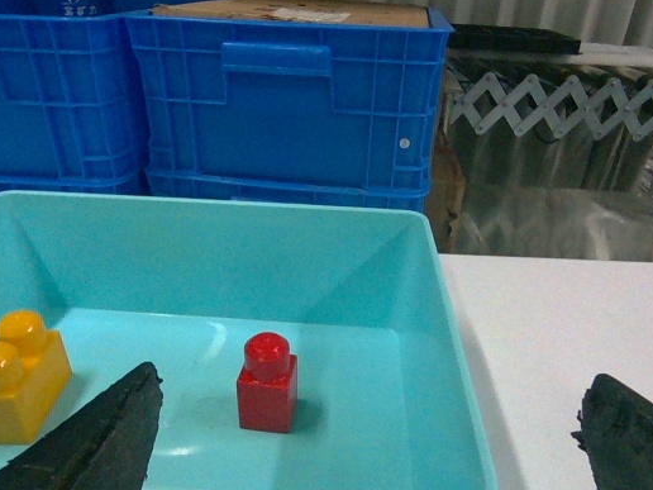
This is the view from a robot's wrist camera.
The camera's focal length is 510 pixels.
Q1. Please tell me the depth of the blue box at 457,371 as seen from the camera. [inches] Number only.
A1. 8.5

Q2. depth of pixel 194,34
[inches] Number only.
A2. 19.5

Q3. Order pixel 119,165 and pixel 42,391 by distance to the camera: which is closest?
A3. pixel 42,391

Q4. camera to the yellow brick at 14,376 distance pls
[inches] Number only.
A4. 10.7

Q5. Checking: how far is the red block at 267,383 from my camera right now in inches? Number only.
A5. 11.2

Q6. distance camera pixel 629,465
[inches] Number only.
A6. 3.3

